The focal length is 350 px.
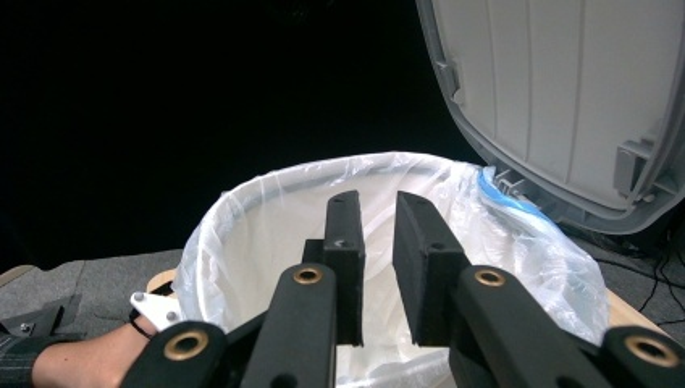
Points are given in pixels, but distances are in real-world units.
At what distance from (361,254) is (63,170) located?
1.207m

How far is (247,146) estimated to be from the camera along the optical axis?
41.88 inches

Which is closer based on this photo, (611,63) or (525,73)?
(611,63)

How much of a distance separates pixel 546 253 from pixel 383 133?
3.179 feet

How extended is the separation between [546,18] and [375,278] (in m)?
0.225

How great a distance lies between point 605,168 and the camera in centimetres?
16.5

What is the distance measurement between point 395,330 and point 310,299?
0.784 ft

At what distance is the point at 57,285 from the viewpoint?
1330 mm

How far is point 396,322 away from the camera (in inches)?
11.14

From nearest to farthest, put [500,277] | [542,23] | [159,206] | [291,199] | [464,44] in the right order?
[500,277], [542,23], [464,44], [291,199], [159,206]

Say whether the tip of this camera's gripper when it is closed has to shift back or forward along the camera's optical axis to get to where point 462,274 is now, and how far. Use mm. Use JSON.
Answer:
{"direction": "back", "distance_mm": 43}

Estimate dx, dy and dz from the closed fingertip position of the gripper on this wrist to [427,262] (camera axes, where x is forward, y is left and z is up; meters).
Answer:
(-0.039, -0.009, -0.008)

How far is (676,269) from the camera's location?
137.1 centimetres

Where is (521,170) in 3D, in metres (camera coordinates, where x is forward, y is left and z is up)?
(0.228, -0.117, 0.015)

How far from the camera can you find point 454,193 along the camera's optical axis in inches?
10.61

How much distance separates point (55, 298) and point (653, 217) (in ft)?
5.532

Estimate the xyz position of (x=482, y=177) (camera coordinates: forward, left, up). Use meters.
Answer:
(0.250, -0.100, 0.012)

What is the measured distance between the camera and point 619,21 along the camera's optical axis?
129mm

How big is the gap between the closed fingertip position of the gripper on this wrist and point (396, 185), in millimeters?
194

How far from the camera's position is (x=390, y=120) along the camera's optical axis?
3.653ft

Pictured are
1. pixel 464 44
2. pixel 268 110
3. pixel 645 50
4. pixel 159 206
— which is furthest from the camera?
pixel 159 206

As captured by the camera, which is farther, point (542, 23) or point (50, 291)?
point (50, 291)

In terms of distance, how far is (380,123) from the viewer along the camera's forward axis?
1.113m

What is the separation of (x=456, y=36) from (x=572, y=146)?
107mm

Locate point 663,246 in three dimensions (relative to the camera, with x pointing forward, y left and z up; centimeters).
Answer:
(132.7, -122.2, -20.1)

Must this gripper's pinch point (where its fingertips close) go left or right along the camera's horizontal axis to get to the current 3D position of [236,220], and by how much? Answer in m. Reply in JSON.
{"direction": "left", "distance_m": 0.083}
